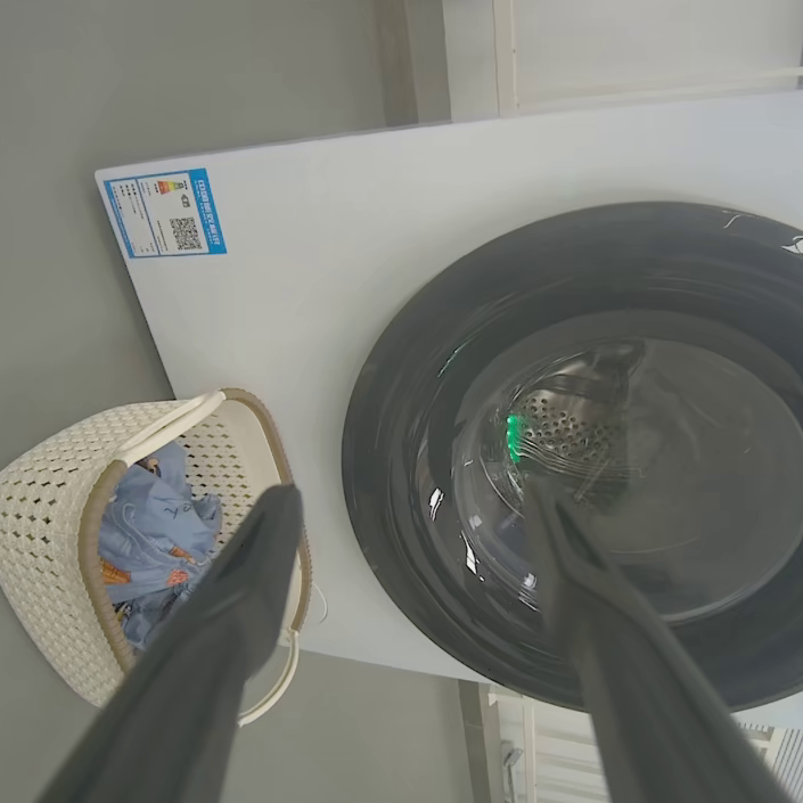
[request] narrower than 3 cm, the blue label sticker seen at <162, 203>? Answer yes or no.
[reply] no
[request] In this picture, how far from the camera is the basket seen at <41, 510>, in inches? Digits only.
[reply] 14.5
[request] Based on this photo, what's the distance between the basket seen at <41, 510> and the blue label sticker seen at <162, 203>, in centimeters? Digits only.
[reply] 24.7
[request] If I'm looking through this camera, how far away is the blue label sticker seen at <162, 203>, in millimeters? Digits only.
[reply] 446
